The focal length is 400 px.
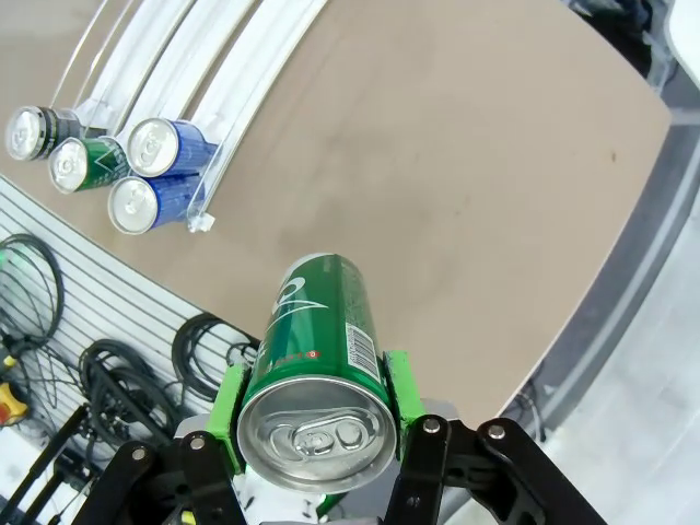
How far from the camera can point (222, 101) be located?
41.0 centimetres

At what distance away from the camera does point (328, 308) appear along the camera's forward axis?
14.7 cm

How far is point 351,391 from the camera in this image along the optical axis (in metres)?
0.109

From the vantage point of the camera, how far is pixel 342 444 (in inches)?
4.41

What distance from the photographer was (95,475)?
669mm

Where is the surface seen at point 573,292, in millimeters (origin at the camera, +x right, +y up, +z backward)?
(308, -29, -492)

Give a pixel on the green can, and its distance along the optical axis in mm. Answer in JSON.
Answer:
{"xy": [315, 373], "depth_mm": 107}

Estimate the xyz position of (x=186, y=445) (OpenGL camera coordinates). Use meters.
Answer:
(-0.044, -0.046, -0.092)

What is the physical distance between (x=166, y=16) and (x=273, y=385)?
481 millimetres

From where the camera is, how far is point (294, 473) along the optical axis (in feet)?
0.383

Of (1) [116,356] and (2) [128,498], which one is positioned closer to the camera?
(2) [128,498]

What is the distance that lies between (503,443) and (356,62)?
42.8 cm

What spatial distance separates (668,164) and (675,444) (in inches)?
47.19

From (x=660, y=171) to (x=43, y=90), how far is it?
2.051 metres

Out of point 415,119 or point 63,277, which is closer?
point 415,119

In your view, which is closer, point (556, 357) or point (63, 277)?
point (63, 277)

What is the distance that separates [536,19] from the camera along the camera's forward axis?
397mm

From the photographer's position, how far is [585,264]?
0.482 meters
